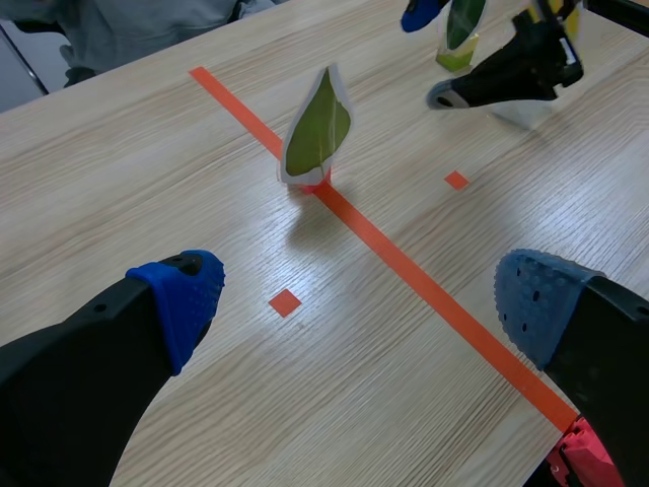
From where the picture was taken, the point at (96,198) is about 0.383 m away.
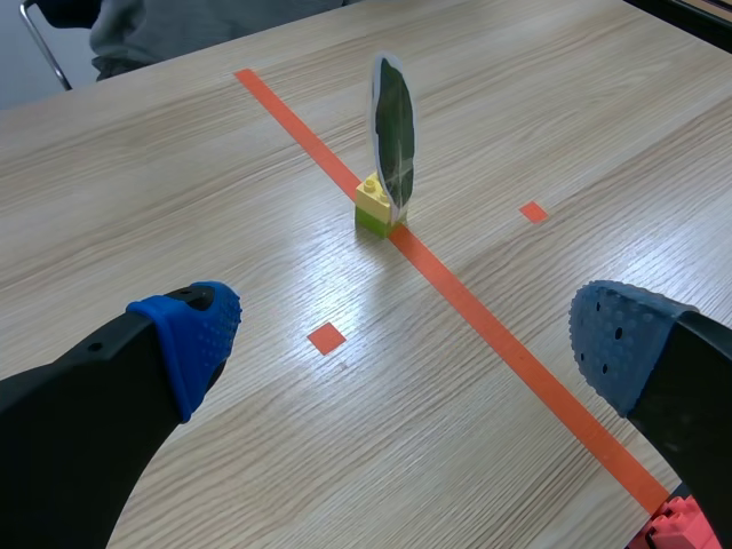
From where the picture was taken, the point at (636,281) is about 0.359 m away.
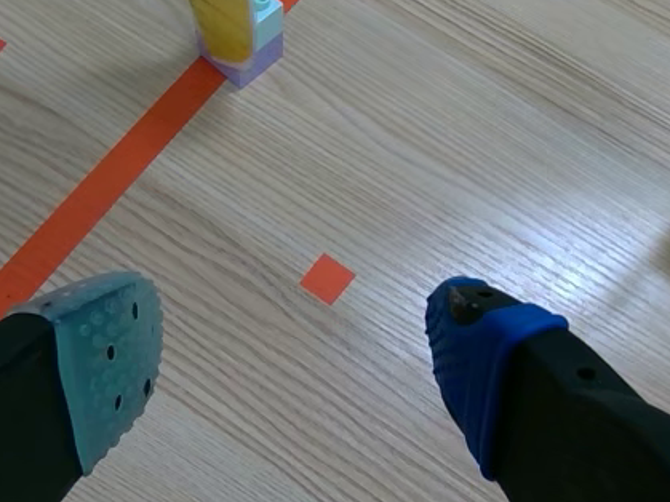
From where the picture was taken, the point at (395,239) is about 0.325 m away.
